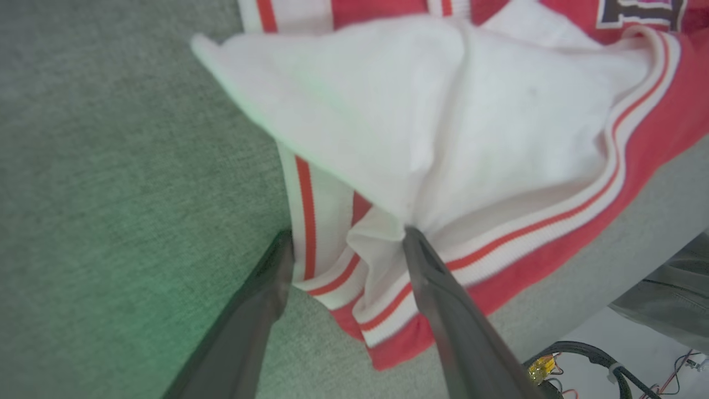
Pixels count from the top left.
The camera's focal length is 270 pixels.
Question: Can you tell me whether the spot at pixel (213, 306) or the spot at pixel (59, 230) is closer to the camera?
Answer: the spot at pixel (59, 230)

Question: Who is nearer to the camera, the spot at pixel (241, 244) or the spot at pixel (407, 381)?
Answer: the spot at pixel (241, 244)

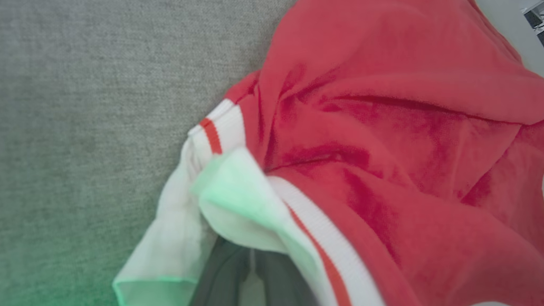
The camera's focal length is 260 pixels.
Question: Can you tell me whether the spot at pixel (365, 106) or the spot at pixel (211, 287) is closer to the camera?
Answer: the spot at pixel (211, 287)

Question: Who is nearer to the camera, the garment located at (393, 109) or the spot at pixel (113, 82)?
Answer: the spot at pixel (113, 82)

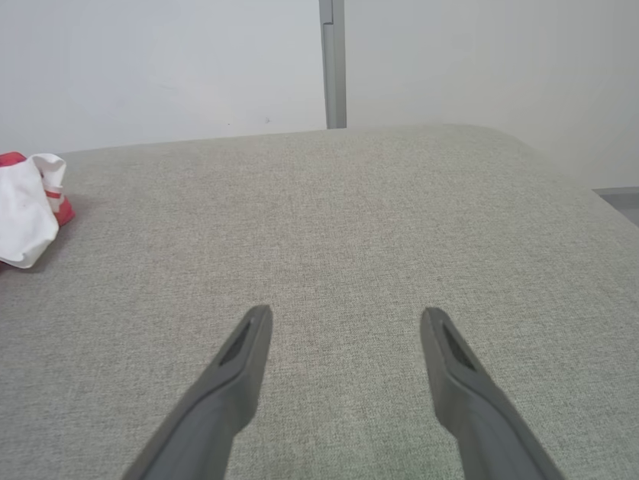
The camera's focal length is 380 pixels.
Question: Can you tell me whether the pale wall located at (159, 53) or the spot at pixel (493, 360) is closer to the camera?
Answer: the spot at pixel (493, 360)

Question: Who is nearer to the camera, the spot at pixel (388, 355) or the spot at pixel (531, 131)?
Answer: the spot at pixel (388, 355)

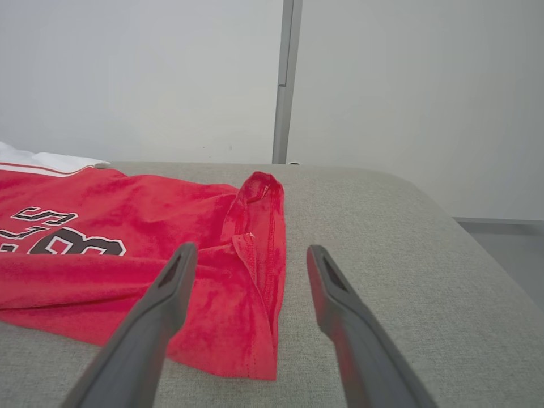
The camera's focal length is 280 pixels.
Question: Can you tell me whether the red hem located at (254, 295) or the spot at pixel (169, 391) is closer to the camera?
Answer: the spot at pixel (169, 391)

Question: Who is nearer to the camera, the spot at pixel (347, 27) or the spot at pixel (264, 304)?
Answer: the spot at pixel (264, 304)

